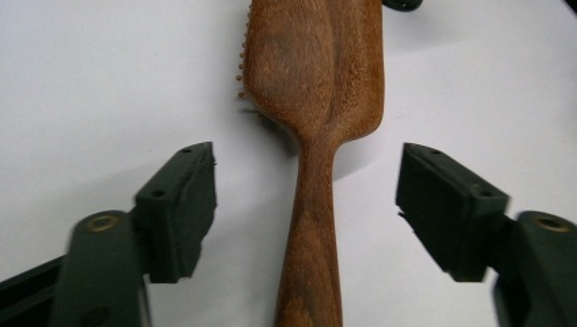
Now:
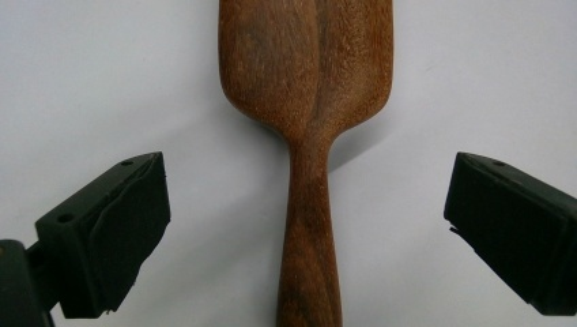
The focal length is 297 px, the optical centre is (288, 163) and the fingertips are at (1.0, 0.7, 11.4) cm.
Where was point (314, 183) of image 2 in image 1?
[323, 180]
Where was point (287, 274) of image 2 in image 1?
[294, 268]
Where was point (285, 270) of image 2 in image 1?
[290, 264]
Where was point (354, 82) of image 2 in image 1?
[359, 100]
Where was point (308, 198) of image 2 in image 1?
[317, 193]
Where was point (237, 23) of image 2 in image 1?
[267, 34]
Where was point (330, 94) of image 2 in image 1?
[341, 105]
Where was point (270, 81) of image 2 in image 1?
[292, 83]
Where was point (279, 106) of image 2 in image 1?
[298, 106]
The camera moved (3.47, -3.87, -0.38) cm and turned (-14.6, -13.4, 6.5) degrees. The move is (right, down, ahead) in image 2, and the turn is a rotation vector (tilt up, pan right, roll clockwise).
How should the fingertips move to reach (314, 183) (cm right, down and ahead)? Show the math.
In image 1: (323, 180)
Lens distortion: small
Corrected for the turn = (323, 180) rotated by (14.6, 13.4, -6.5) degrees = (396, 93)
Parallax in y = 93 − 183 = -90 px
Pixels from centre = 93 − 163 = -70 px
Depth = (focal length × move down − pixels from centre × move ahead) / parallax = (297 × (-3.87) − (-70) × (-0.38)) / (-90) = (-1149.39 − 26.6) / (-90) = -1175.99 / (-90) = 13.1 cm
Right of the camera = (x − centre x) × depth / focal length = (314 − 288) × 13.1 / 297 = 1.1 cm
Down from the camera = (y − centre y) × depth / focal length = (183 − 163) × 13.1 / 297 = 0.9 cm
From the fingertips = (right, down, depth) − fingertips = (1.1, 0.9, 13.1) − (1.0, 0.7, 11.4) = (0.1, 0.2, 1.7) cm
Between the fingers? no
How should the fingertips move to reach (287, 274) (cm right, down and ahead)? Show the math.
In image 1: (294, 268)
Lens distortion: small
Corrected for the turn = (294, 268) rotated by (14.6, 13.4, -6.5) degrees = (371, 185)
Parallax in y = 185 − 274 = -89 px
Pixels from centre = 185 − 163 = 22 px
Depth = (focal length × move down − pixels from centre × move ahead) / parallax = (297 × (-3.87) − 22 × (-0.38)) / (-89) = (-1149.39 − (-8.36)) / (-89) = -1141.03 / (-89) = 12.8 cm
Right of the camera = (x − centre x) × depth / focal length = (287 − 288) × 12.8 / 297 = 0.0 cm
Down from the camera = (y − centre y) × depth / focal length = (274 − 163) × 12.8 / 297 = 4.8 cm
From the fingertips = (right, down, depth) − fingertips = (0.0, 4.8, 12.8) − (1.0, 0.7, 11.4) = (-1.0, 4.1, 1.4) cm
Between the fingers? no
